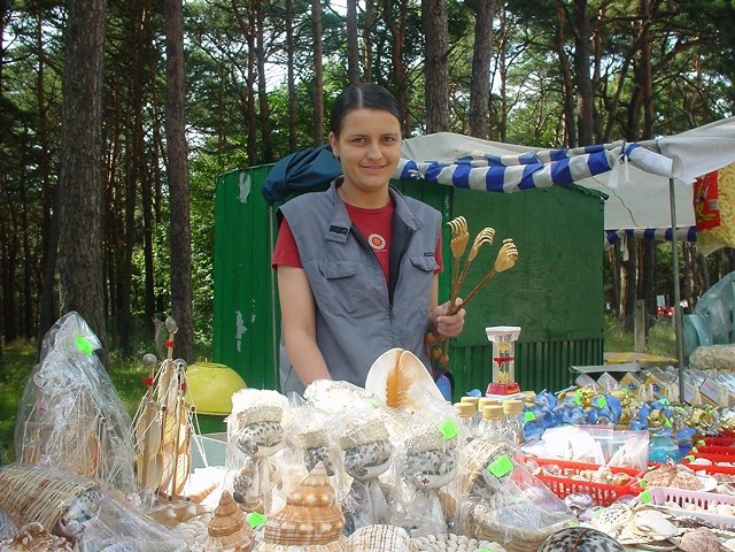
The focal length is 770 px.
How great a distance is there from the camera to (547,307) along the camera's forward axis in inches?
268

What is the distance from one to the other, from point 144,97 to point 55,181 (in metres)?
4.02

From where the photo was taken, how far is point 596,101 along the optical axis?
23.0 m

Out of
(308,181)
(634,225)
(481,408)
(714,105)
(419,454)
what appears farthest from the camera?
(714,105)

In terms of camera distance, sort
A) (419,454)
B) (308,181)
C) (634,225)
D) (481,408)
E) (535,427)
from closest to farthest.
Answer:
(419,454)
(481,408)
(535,427)
(308,181)
(634,225)

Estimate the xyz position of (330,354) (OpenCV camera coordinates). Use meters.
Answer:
(-0.10, 0.22, 2.14)

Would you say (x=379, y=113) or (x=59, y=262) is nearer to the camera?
(x=379, y=113)

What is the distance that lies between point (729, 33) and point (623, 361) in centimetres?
1038

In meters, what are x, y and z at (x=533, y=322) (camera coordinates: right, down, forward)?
(1.42, 0.40, 6.60)

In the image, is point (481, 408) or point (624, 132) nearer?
point (481, 408)

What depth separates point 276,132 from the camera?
62.3ft

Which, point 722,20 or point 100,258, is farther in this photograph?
point 722,20

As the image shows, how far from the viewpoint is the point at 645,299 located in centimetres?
1628

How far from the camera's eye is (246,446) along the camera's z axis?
1.46 meters

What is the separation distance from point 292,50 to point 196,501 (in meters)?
17.2

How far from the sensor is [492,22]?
10.6m

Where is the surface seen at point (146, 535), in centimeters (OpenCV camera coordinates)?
(-36, 42, 125)

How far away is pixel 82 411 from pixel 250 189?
508cm

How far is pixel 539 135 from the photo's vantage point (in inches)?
969

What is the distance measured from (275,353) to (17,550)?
5.09 metres

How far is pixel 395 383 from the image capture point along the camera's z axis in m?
1.78

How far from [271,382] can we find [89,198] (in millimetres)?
2667

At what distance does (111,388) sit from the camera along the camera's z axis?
1.55 meters
